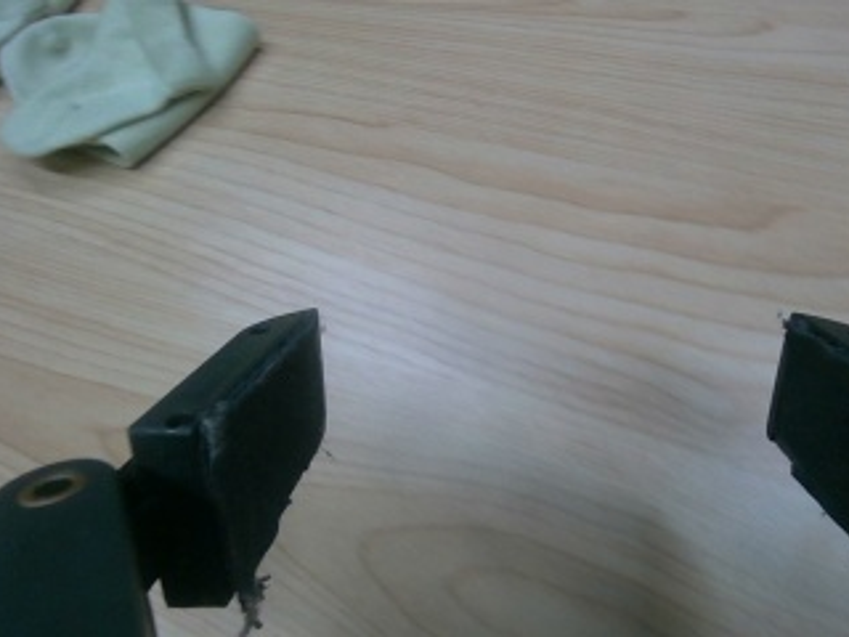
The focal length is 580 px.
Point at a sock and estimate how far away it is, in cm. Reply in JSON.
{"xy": [128, 80], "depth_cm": 20.7}
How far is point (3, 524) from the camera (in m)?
0.06
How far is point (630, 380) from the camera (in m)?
0.14
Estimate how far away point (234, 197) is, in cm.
19.0
